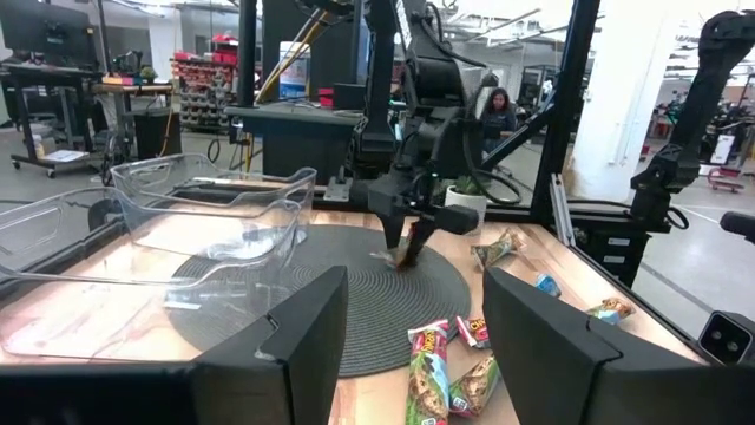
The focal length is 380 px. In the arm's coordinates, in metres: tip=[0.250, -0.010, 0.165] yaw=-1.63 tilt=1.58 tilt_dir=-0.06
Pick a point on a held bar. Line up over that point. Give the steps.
Held bar: at (401, 253)
Going straight down, the gripper lands: below the picture
Offset right in the picture ≈ 0.031 m
Offset up in the picture ≈ 0.378 m
Picture right, in the arm's axes = (cos(yaw), sin(yaw)) = (cos(-1.63), sin(-1.63)) = (-0.059, -0.998)
Picture up, in the arm's axes = (-sin(yaw), cos(yaw)) = (0.998, -0.059)
Move = offset right × picture right + offset up × picture up = 0.031 × (-0.059, -0.998) + 0.378 × (0.998, -0.059) = (0.375, -0.053) m
New position = tip + move = (0.250, -0.010) + (0.375, -0.053) = (0.625, -0.063) m
Length of the move = √(0.375² + (-0.053)²) = 0.379 m
Lined up already (within 0.02 m)? 0.379 ≥ 0.02, so no
